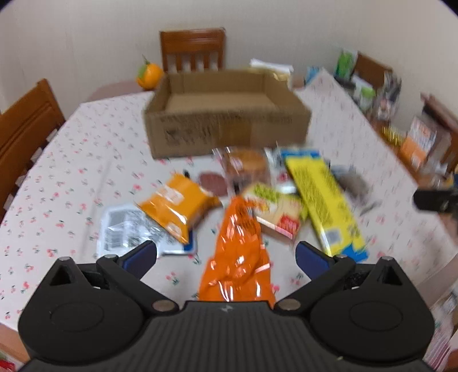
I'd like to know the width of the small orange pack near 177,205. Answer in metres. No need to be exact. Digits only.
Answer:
0.06
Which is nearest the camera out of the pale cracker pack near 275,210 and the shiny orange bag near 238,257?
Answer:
shiny orange bag
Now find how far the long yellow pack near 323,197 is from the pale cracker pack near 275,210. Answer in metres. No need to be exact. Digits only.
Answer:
0.07
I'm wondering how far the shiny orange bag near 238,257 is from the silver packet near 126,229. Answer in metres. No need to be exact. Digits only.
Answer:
0.13
